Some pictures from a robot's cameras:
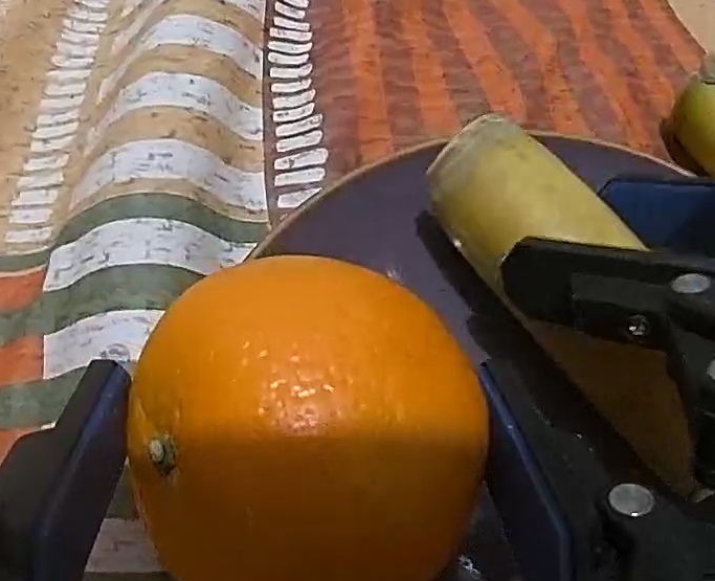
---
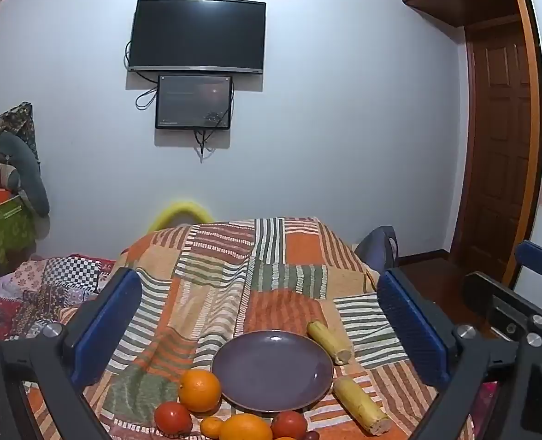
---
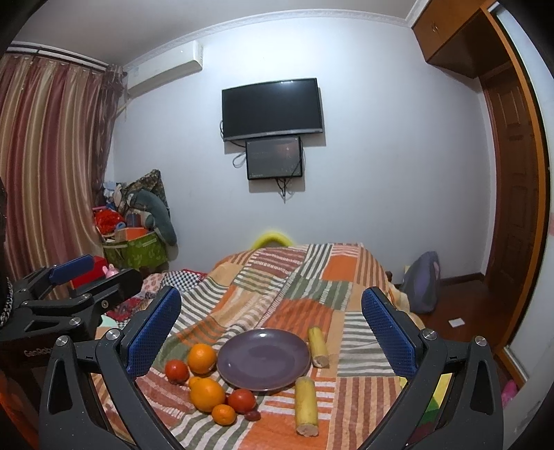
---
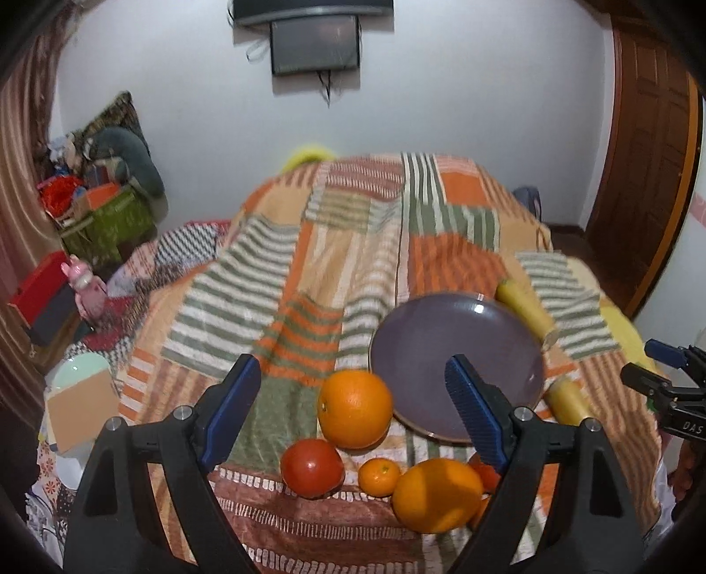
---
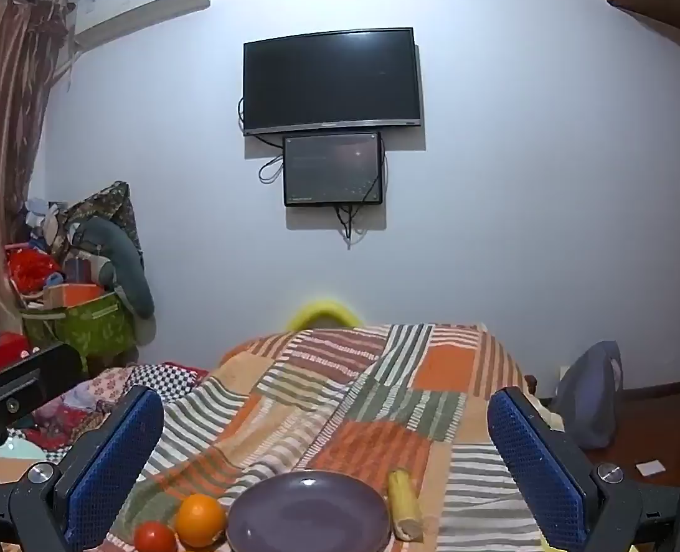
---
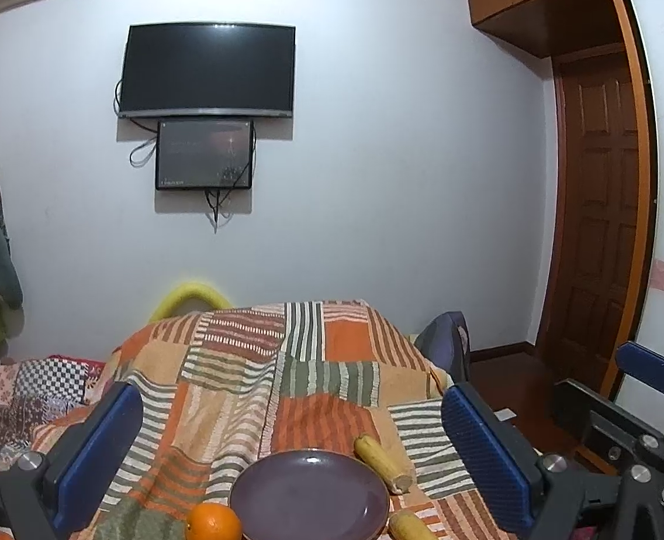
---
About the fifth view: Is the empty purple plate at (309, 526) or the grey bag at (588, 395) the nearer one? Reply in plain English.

The empty purple plate is the nearer one.

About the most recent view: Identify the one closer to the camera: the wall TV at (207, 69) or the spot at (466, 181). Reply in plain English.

That would be the wall TV at (207, 69).

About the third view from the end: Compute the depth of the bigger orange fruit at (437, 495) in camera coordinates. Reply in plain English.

The camera is 0.129 metres from the bigger orange fruit at (437, 495).

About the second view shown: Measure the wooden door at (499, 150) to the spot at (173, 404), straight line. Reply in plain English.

It comes to 2.321 metres.

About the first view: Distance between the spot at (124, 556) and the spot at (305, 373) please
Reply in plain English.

Somewhere around 0.071 metres.

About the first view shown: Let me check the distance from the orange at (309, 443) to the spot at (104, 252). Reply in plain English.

Straight line: 0.090 metres.

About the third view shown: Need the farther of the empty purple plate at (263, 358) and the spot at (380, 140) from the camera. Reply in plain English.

It would be the spot at (380, 140).

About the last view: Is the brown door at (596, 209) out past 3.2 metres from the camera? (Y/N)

N

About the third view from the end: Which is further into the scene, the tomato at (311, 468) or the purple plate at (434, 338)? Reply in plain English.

It would be the purple plate.

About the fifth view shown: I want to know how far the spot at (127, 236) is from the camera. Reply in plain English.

Depth: 1.654 metres.

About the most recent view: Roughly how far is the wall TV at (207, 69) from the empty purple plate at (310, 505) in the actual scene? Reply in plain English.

roughly 1.496 metres

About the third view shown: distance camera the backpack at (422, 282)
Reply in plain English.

Approximately 1.205 metres.

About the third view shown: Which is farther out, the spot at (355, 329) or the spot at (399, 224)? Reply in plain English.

The spot at (399, 224) is deeper.

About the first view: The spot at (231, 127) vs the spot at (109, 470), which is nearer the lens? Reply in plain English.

It's the spot at (109, 470).

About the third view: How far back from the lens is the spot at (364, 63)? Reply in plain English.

Estimated at 1.193 metres.

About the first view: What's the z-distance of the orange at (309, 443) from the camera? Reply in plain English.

0.091 metres.

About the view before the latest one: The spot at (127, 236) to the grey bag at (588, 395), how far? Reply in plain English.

Somewhere around 2.169 metres.

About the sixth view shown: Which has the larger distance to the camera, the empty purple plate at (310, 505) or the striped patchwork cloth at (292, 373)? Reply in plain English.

It would be the striped patchwork cloth.

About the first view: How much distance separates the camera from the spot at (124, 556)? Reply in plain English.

Roughly 0.127 metres.

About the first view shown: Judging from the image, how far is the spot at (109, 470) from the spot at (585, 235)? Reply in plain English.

About 0.111 metres.

